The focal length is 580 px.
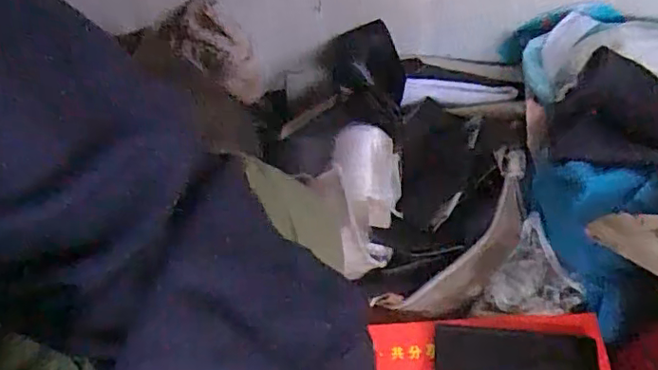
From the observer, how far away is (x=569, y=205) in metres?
0.60

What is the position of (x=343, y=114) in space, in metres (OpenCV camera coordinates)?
(0.019, -0.090, 0.731)

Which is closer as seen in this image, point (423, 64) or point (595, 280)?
point (595, 280)

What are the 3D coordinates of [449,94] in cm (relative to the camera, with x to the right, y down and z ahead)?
(16.4, -12.3, 76.6)

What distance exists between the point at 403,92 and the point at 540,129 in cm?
20.1

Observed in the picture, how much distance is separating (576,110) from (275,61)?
1.246 feet

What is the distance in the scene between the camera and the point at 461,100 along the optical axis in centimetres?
76.8

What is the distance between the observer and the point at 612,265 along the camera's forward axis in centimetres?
56.8

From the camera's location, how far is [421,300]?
0.63 metres

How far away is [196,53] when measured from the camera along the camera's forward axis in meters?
0.67

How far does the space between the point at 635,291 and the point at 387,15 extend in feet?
1.38

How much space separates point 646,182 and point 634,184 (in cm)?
1.0

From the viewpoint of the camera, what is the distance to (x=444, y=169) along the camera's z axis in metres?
0.71

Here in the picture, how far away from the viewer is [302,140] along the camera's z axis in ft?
2.35

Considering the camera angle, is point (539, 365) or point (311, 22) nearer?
point (539, 365)

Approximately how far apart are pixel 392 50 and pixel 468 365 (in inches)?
15.75

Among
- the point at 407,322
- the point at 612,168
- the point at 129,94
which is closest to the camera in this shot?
the point at 129,94

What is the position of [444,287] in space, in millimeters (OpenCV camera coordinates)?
(129, 114, 637)

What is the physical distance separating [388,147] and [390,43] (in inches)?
5.88

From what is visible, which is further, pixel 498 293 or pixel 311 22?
pixel 311 22

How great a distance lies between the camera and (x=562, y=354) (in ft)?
1.89

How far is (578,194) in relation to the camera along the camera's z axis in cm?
59.2

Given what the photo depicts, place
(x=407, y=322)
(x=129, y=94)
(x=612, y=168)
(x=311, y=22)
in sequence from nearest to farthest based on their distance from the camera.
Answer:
(x=129, y=94) < (x=612, y=168) < (x=407, y=322) < (x=311, y=22)
